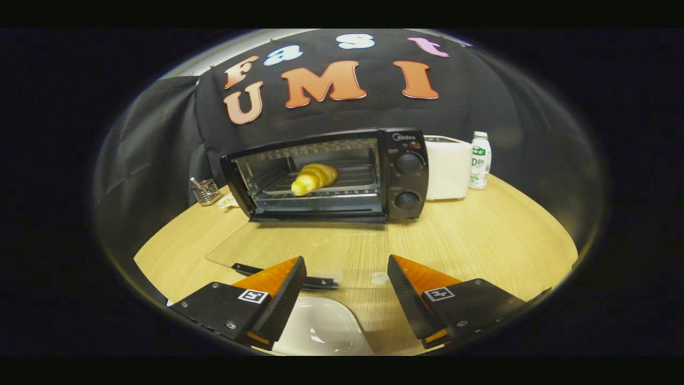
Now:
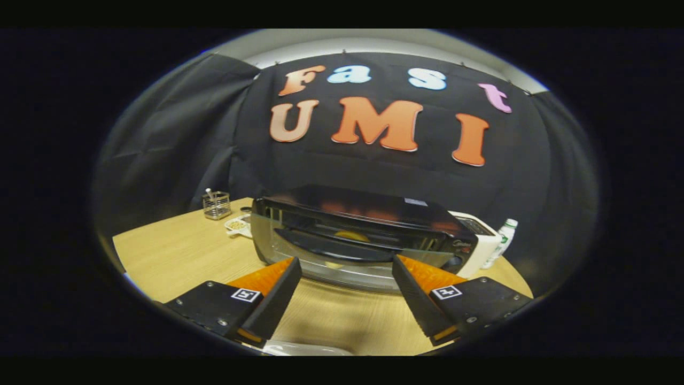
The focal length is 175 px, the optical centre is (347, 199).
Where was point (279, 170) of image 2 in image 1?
[250, 149]
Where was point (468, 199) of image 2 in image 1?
[437, 126]
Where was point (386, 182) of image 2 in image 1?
[349, 129]
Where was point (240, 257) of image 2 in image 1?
[236, 222]
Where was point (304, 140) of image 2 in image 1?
[263, 115]
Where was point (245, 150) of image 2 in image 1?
[215, 144]
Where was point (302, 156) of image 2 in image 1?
[266, 130]
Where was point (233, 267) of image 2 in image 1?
[229, 232]
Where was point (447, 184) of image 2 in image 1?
[407, 117]
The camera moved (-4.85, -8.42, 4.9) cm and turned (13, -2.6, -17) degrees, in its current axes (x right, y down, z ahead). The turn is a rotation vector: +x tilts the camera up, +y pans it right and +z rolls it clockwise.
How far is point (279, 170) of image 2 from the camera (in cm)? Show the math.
Match in image 1: (250, 149)
Lens distortion: too large to triangulate
Depth ~ 93.9 cm
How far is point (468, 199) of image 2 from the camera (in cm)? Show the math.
Match in image 1: (437, 126)
Lens distortion: too large to triangulate
Depth ~ 65.7 cm
